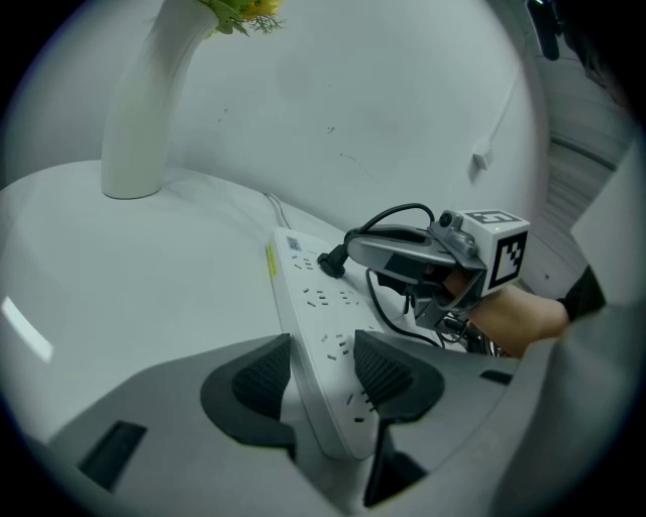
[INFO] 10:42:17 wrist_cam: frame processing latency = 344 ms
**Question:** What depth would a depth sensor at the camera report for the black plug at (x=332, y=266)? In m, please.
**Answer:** 0.138m

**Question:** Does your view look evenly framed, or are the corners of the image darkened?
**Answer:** The corners are dark

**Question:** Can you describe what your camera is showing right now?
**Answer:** A white power strip lies on a white table between dark gripper jaws, while a person's hand with a handheld gripper device holds a black plug near the sockets and a white vase of flowers stands behind.

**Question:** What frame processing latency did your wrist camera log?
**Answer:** 344 ms

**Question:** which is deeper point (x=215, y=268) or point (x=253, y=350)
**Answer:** Point (x=215, y=268)

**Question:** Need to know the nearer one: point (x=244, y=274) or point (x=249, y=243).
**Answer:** Point (x=244, y=274)

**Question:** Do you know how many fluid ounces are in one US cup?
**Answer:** There are 8 US fluid ounces in one US cup.

